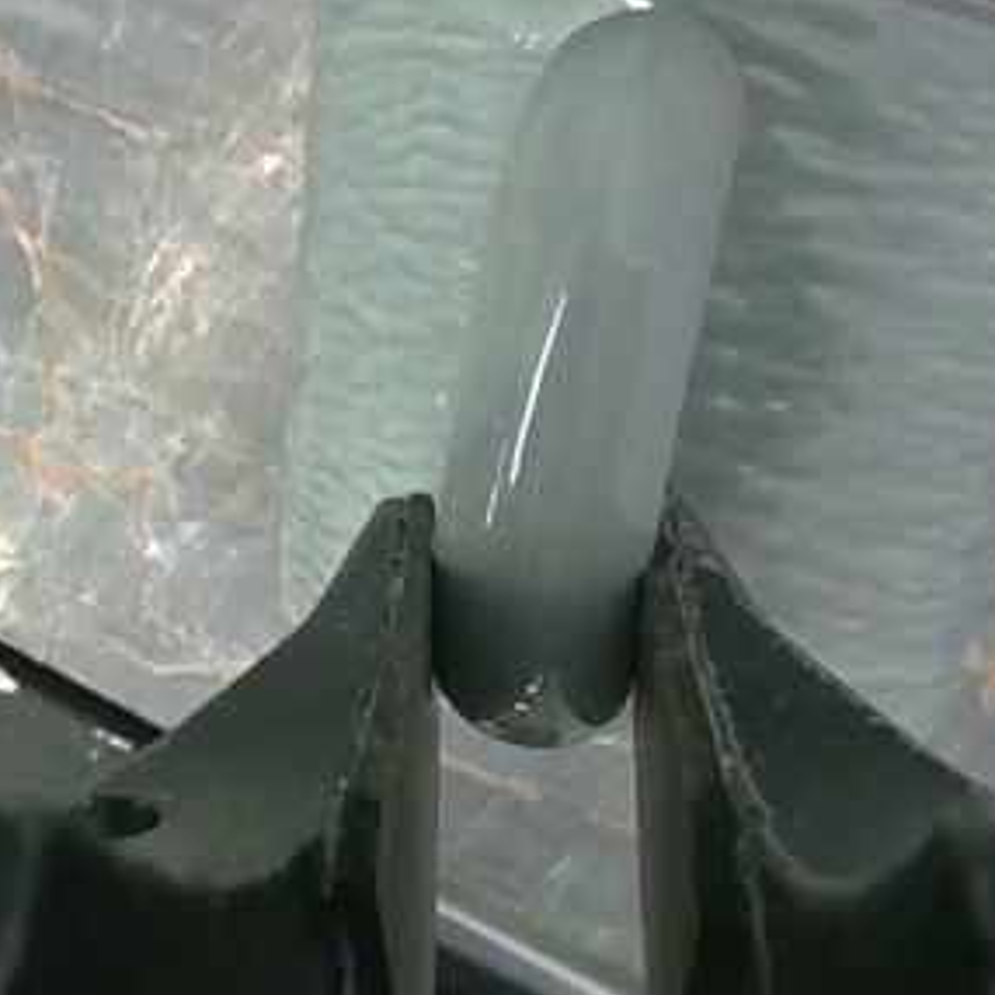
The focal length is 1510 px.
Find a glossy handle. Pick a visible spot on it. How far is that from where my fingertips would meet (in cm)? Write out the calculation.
Where the fingertips would meet: at (547, 529), depth ≈ 15.0 cm
Glossy handle: at (607, 213), depth ≈ 11.8 cm
Ahead = object depth - fingertip depth = 11.8 - 15.0 = -3.2 cm
Right of the fingertips ≈ 0.5 cm
Down from the fingertips ≈ -2.8 cm
Straight-line distance = √(ahead² + right² + down²) = √((-3.2)² + 0.5² + (-2.8)²) = 4.3 cm
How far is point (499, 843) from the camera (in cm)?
33.3
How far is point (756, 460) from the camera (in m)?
0.158
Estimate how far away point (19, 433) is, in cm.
27.3
